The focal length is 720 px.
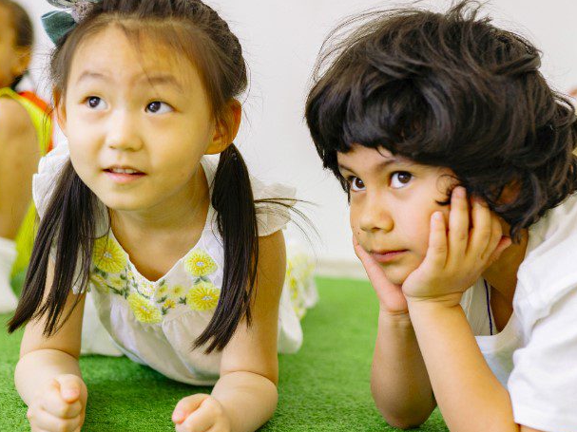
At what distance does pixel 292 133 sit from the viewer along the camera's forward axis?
2.37m

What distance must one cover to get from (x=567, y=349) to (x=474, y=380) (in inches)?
3.4

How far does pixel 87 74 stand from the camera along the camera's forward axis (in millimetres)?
794

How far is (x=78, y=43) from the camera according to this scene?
2.70ft

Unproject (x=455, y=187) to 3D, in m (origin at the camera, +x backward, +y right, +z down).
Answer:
(-0.67, 0.16, -0.03)

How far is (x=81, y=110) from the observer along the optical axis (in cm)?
80

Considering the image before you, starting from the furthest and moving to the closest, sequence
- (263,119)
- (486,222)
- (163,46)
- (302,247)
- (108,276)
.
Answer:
(263,119)
(302,247)
(108,276)
(163,46)
(486,222)

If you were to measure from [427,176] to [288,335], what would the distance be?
1.86ft

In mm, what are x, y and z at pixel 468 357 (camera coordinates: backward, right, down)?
(-654, 164, 129)

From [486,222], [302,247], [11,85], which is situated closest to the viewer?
[486,222]

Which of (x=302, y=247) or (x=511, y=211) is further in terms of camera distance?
(x=302, y=247)

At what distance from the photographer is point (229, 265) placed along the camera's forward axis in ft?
2.88

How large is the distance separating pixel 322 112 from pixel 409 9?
6.2 inches

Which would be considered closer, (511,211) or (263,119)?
(511,211)

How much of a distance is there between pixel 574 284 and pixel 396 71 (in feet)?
0.82

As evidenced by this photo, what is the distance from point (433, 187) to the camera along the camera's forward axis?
2.21 feet

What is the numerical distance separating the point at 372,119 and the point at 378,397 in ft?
1.09

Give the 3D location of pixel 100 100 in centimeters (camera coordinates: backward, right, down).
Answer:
(-80, -21, -13)

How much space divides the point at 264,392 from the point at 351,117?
0.35 m

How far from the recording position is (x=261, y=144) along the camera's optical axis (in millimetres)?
2368

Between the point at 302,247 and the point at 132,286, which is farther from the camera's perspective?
the point at 302,247

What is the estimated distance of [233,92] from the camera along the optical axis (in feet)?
2.94

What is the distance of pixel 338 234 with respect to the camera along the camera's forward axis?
8.12ft
